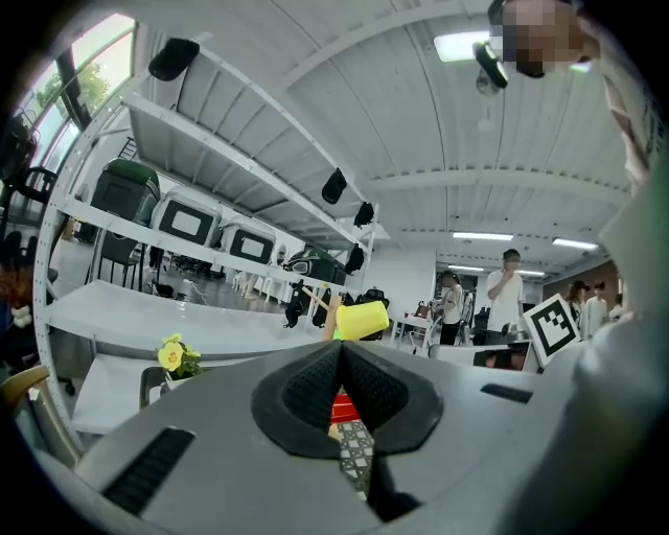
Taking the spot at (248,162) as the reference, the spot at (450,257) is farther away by 12.5 feet.
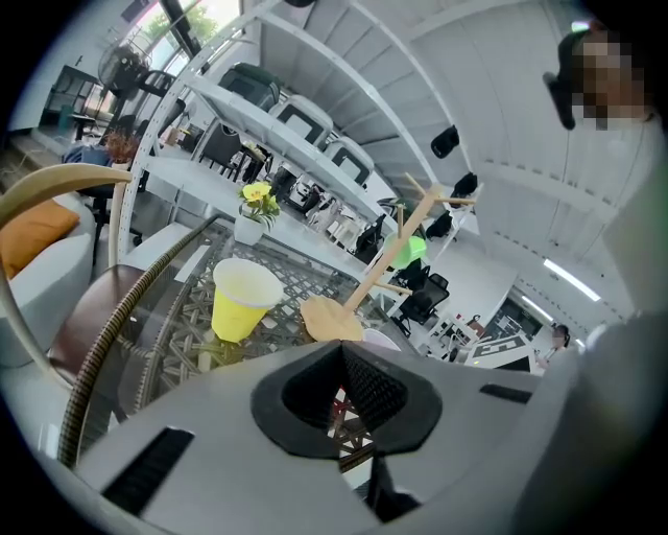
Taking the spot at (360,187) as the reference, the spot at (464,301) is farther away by 8.9 feet.
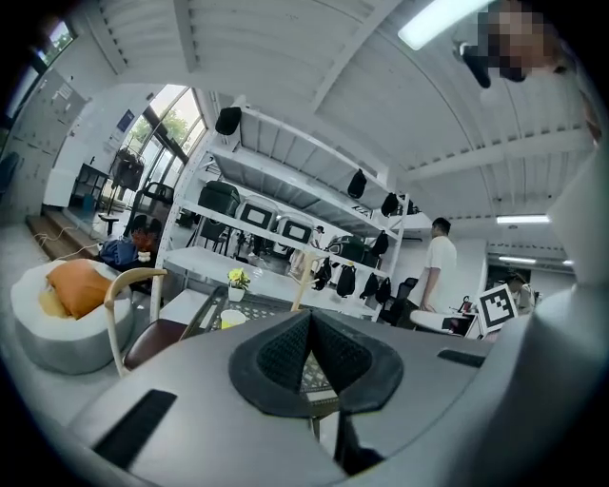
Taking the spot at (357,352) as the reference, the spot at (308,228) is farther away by 3.7 feet.
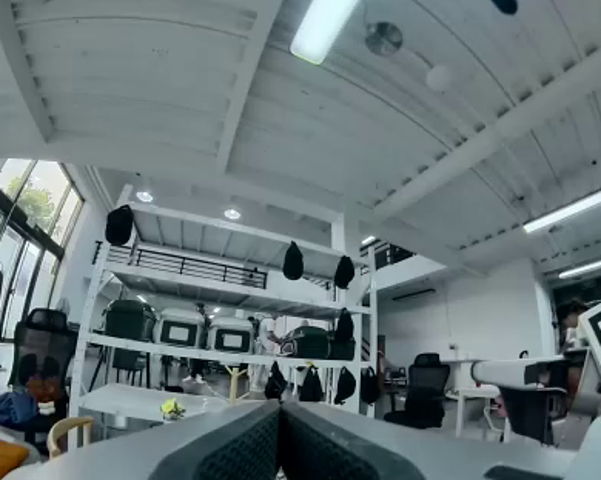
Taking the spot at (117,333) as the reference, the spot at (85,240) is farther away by 13.3 feet.
